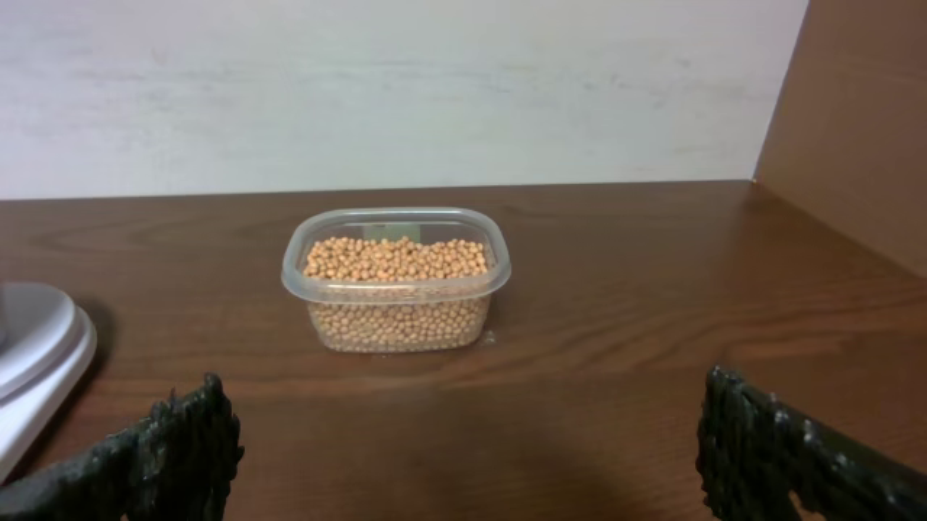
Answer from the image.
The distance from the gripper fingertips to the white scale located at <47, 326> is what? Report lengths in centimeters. around 34.9 cm
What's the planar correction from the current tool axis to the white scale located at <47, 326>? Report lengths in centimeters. left 27.6 cm, then down 9.9 cm
